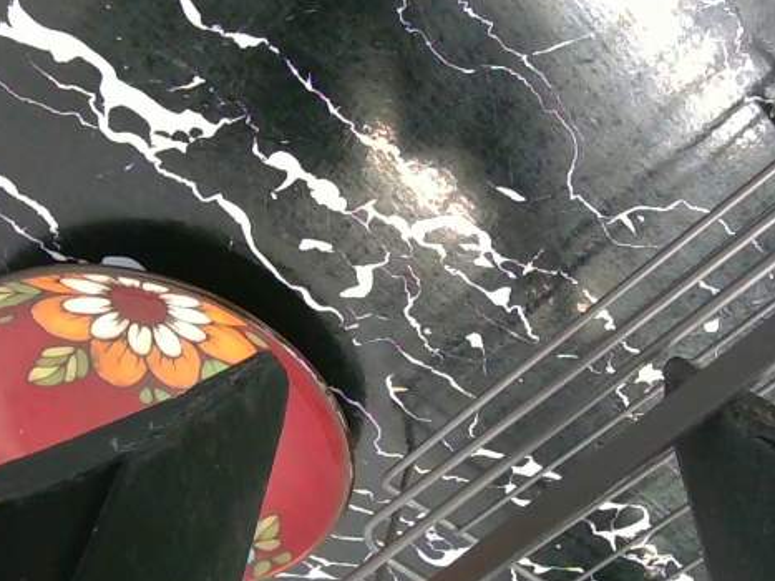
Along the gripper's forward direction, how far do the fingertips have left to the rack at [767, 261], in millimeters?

59 mm.

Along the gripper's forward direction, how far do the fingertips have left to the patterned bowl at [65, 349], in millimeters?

47 mm.

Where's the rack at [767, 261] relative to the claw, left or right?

Right.

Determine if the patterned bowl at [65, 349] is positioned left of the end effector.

Yes.

